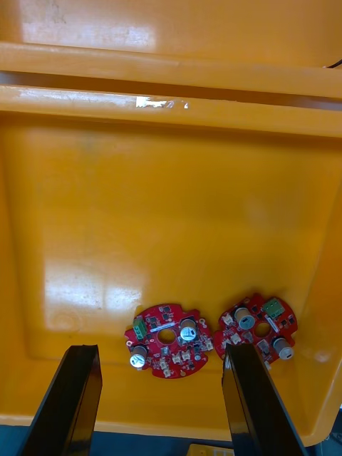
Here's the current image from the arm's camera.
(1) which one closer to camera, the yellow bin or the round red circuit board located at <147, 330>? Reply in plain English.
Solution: That's the yellow bin.
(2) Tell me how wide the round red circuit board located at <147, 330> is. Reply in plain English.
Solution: 0.074 metres wide.
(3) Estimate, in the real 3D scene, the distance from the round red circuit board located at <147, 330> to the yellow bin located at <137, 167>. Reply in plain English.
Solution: My estimate is 0.172 metres.
